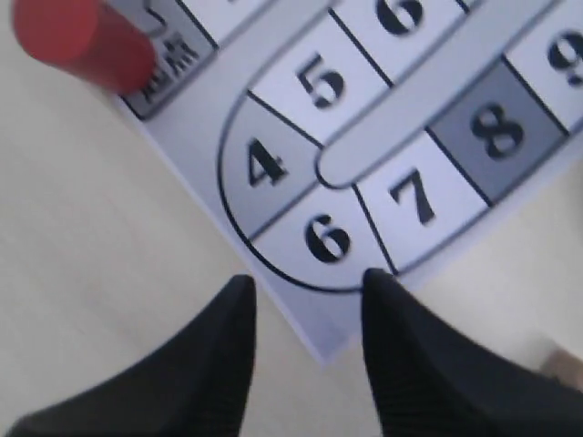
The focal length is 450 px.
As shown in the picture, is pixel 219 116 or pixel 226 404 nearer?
pixel 226 404

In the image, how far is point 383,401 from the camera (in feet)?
0.334

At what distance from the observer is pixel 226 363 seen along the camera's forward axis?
8.5 cm

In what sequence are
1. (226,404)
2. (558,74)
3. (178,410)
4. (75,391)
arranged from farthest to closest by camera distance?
1. (75,391)
2. (558,74)
3. (226,404)
4. (178,410)

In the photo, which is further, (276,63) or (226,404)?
(276,63)

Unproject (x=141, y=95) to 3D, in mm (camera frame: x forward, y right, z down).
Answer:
(222, -73, -52)

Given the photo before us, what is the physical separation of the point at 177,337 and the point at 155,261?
0.480 ft

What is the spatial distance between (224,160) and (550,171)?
0.152m

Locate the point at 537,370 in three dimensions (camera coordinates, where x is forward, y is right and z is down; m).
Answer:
(0.211, 0.115, 0.080)

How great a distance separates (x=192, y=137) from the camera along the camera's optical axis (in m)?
0.221

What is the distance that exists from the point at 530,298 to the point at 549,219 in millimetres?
37

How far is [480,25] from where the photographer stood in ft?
0.683

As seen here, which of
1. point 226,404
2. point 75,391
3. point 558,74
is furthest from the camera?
point 75,391

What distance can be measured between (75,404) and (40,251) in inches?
7.59

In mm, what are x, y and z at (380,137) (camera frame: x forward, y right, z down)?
(214, 43, -30)

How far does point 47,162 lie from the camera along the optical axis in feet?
0.743

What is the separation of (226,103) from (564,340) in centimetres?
19.4

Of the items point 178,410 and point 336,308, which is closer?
point 178,410

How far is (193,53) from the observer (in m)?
0.220

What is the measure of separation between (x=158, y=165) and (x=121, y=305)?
0.072 metres

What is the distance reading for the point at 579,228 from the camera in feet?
0.683

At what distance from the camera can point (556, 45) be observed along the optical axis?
0.675 ft

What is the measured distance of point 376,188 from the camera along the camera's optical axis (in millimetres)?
215
